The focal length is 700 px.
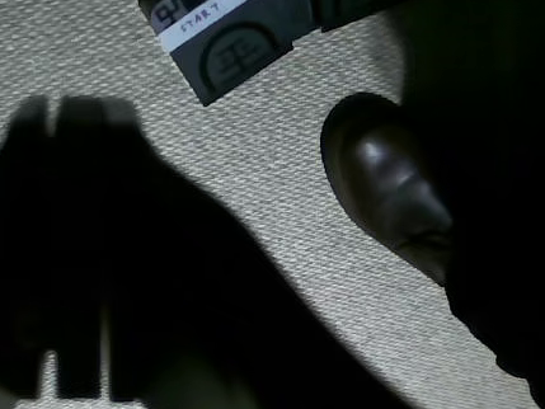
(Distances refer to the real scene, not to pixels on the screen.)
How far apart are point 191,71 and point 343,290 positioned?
0.370 m

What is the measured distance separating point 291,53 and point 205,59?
120 millimetres

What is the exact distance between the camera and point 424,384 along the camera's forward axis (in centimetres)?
98.7

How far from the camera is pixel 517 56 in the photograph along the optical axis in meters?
0.682

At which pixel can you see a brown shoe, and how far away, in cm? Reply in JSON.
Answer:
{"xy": [384, 174], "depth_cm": 70.4}

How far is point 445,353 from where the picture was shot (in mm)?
973

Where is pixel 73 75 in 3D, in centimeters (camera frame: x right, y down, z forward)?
(-18.2, -12.0, 62.0)

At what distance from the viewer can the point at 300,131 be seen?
0.738m

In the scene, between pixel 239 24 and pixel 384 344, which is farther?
pixel 384 344

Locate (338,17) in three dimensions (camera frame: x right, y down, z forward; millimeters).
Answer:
(52, -159, 619)

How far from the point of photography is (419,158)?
27.80 inches

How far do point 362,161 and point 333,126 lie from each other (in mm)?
51

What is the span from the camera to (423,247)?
74.3 centimetres

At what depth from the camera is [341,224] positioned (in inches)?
32.03

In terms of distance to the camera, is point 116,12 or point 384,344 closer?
point 116,12

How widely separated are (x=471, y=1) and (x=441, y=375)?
1.680 ft

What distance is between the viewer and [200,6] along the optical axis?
57.3cm
